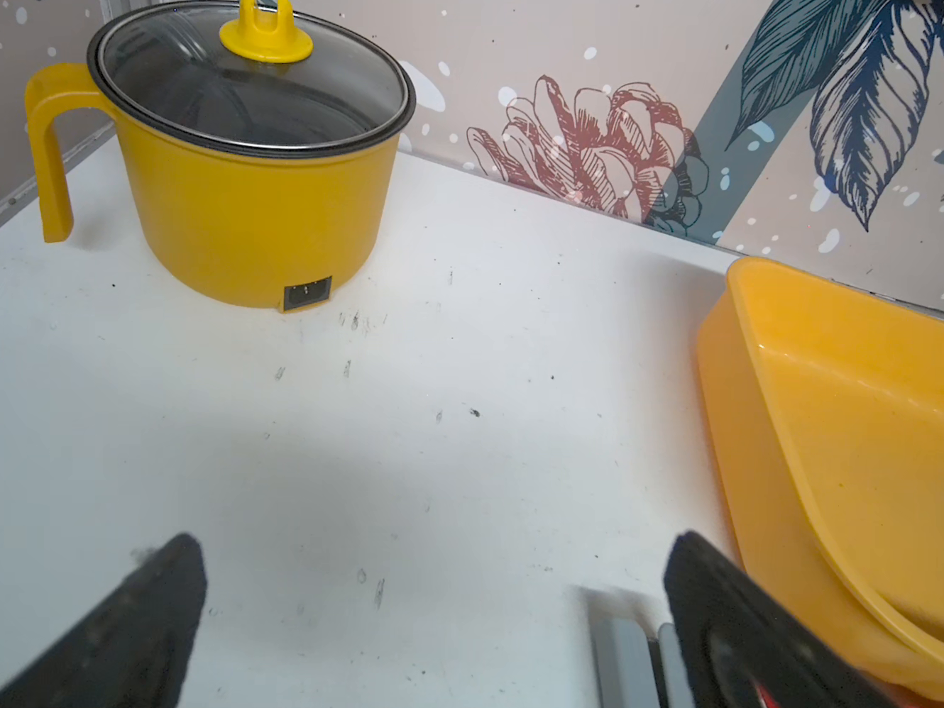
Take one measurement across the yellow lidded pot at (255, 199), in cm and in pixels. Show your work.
Physical size ≈ 15.2 cm
Edges: (166, 268), (255, 1)
Apparent size = √((255 − 166)² + (268 − 1)²) = 281 px
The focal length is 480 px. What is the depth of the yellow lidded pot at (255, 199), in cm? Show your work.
Depth = focal length × physical size / apparent size = 480 × 15.2 / 281 = 26.0 cm
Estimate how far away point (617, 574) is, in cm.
25.3
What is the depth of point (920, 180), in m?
0.479
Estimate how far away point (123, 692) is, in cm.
7.5
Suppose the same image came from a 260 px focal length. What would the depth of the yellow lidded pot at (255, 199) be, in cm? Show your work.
Depth = focal length × physical size / apparent size = 260 × 15.2 / 281 = 14.1 cm
